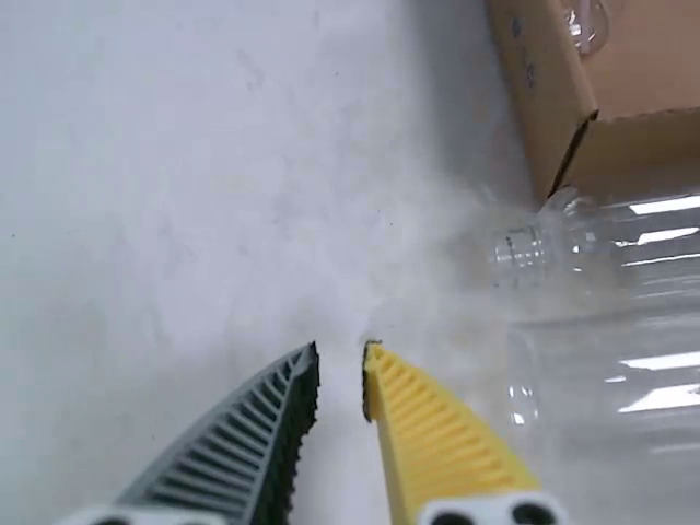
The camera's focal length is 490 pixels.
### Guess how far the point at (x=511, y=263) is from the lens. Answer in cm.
17.5 centimeters.

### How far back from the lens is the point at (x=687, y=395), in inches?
About 6.0 inches from the camera.

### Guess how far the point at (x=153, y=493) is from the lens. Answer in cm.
Roughly 7.8 centimeters from the viewpoint.

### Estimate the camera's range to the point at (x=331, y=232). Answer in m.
I'd estimate 0.187 meters.

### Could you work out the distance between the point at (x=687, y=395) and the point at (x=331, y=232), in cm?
About 12.7 centimeters apart.

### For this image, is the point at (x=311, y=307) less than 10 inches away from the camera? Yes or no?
yes

